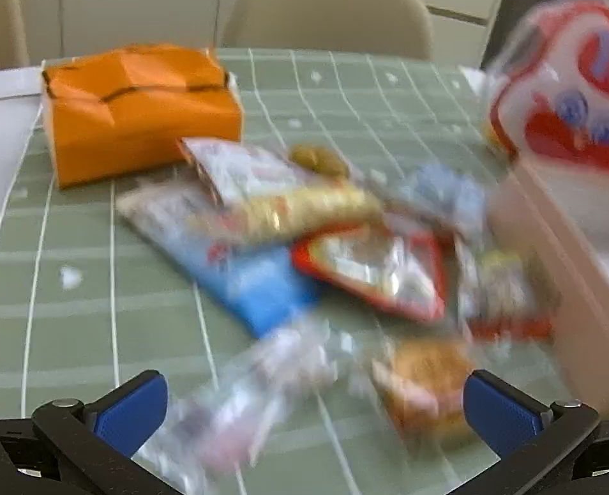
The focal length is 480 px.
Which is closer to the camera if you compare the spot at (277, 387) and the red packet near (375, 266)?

the spot at (277, 387)

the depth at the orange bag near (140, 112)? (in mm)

318 millimetres

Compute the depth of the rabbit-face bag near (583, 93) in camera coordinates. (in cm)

39.4 centimetres

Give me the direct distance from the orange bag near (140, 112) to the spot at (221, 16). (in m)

0.954 metres

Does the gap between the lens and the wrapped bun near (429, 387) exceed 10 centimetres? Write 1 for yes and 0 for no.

1

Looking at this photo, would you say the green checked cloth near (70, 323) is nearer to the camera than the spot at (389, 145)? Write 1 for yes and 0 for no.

1

